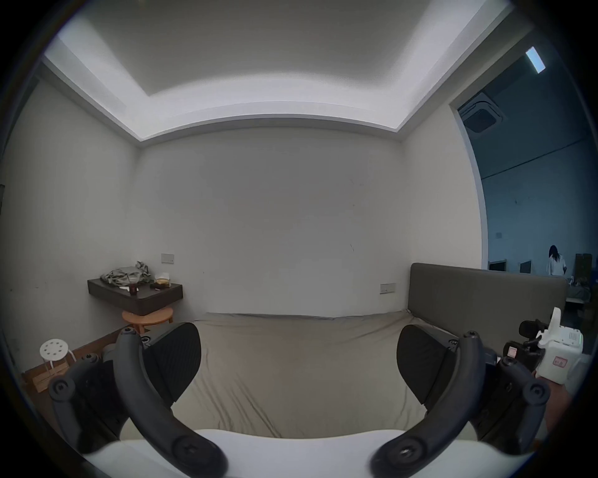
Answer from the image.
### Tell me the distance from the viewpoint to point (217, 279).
Roughly 1.48 m from the viewpoint.

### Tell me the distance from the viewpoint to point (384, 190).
Roughly 1.58 m from the viewpoint.

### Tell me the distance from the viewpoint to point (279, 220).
Roughly 1.52 m from the viewpoint.

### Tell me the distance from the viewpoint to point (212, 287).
Roughly 1.47 m from the viewpoint.

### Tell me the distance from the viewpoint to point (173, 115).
Roughly 1.48 m from the viewpoint.

